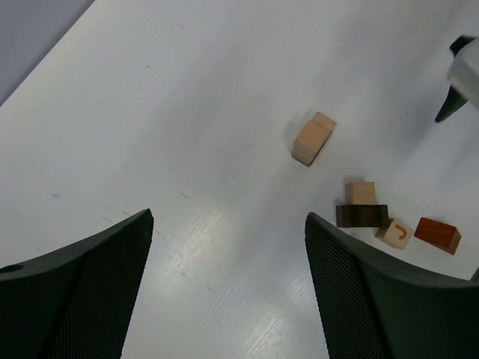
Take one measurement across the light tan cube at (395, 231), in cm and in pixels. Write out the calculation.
Physical span ~ 3.3 cm
Edges: (388, 244), (401, 222)
Span in pixels = sqrt((401 - 388)**2 + (244 - 222)**2) = 26 px
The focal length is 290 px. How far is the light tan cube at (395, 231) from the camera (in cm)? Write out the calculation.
Distance from the camera = focal length * physical span / span in pixels = 290 * 3.3 / 26 = 36.8 cm
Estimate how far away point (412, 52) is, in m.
0.436
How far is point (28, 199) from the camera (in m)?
0.431
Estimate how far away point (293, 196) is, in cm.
41.5
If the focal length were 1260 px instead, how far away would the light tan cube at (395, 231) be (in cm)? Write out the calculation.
Distance from the camera = focal length * physical span / span in pixels = 1260 * 3.3 / 26 = 159.9 cm
